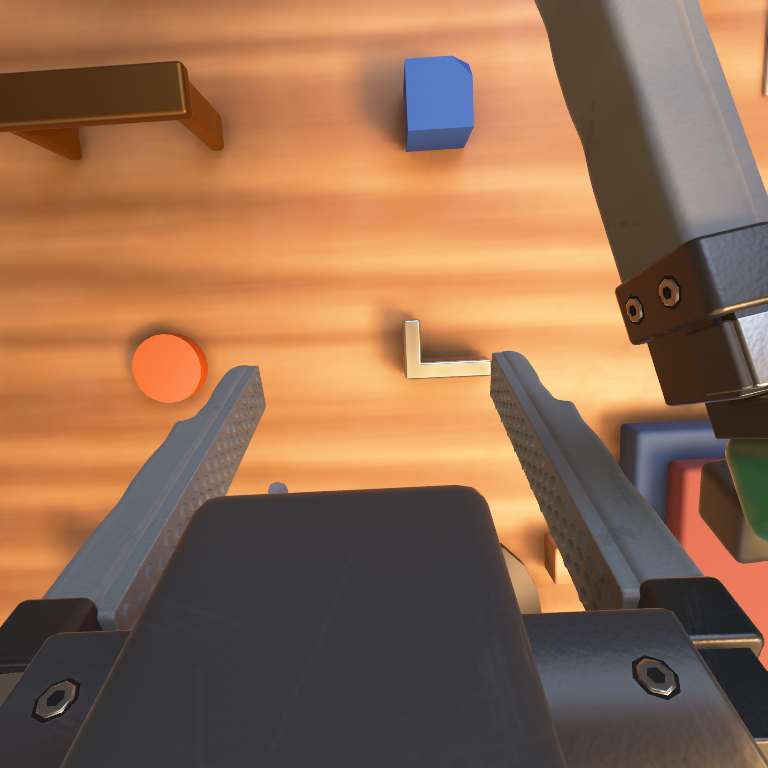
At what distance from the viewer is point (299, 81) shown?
0.321 metres

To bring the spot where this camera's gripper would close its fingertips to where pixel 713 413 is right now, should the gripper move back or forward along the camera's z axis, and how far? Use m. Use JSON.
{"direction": "back", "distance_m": 0.080}

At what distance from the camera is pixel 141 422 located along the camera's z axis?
0.361 m

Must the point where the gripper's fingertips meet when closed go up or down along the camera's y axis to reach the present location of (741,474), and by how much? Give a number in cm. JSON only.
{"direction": "down", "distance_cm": 1.8}

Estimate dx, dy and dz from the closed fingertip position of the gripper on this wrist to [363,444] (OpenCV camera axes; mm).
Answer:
(-13, 48, 193)

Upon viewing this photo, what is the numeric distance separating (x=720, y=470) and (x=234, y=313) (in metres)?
0.303

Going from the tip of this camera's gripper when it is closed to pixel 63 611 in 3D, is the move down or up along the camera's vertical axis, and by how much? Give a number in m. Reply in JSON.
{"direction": "down", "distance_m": 0.037}

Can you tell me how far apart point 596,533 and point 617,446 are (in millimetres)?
306

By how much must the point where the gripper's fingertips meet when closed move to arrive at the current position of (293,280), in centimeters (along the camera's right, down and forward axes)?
(-6.3, -7.3, 17.4)

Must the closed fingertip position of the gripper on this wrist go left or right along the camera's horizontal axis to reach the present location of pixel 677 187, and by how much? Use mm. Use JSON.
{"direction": "right", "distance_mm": 44}

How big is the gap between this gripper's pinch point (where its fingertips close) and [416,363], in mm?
159

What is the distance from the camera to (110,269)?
0.343 m

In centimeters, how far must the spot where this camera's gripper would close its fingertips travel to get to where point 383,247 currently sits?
19.4

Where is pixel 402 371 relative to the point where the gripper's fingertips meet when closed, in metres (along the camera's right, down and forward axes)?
(0.017, -0.008, 0.183)

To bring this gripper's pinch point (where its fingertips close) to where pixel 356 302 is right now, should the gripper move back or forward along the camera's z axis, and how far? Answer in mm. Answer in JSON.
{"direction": "forward", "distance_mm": 175}

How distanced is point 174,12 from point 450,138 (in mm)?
204

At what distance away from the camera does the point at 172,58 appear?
0.320 meters

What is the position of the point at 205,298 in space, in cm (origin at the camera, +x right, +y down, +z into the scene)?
(-13.0, -6.2, 34.5)

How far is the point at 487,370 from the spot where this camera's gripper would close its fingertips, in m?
0.173

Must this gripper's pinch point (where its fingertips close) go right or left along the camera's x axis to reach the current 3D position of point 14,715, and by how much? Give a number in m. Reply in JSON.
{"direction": "left", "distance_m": 0.038}
